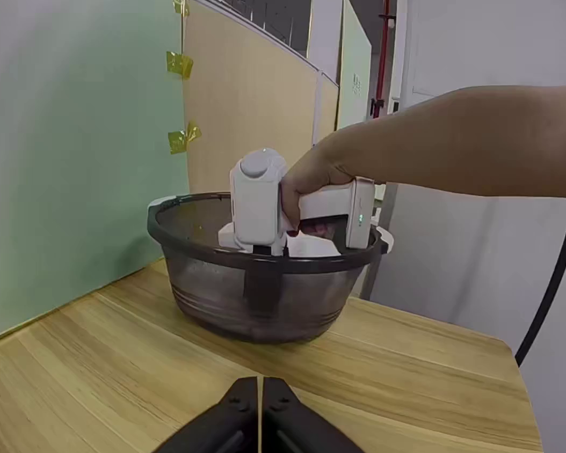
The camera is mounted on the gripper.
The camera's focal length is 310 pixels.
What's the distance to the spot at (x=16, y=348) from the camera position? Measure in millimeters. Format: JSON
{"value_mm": 268}
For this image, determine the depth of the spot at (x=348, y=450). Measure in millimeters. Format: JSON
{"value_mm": 60}
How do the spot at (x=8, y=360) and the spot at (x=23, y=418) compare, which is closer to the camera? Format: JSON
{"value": "spot at (x=23, y=418)"}
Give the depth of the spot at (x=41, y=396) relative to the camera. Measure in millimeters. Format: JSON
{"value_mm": 217}
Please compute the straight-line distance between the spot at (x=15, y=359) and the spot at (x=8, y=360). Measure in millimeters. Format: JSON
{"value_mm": 10}
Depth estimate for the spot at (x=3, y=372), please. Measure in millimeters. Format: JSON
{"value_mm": 225}
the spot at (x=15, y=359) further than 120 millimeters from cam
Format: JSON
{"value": true}
